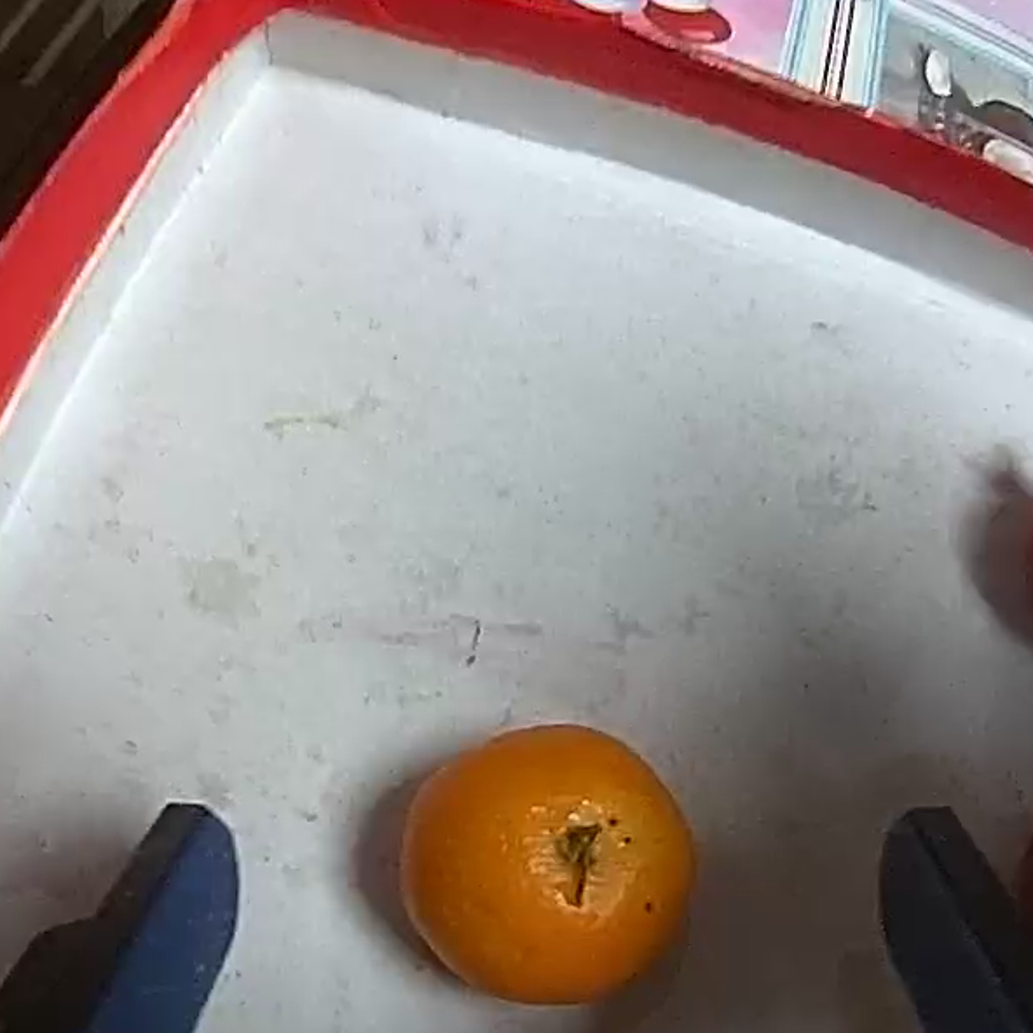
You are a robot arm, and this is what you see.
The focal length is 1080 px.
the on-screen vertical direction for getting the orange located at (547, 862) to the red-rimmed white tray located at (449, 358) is up
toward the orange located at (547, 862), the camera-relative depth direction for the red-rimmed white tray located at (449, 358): closer
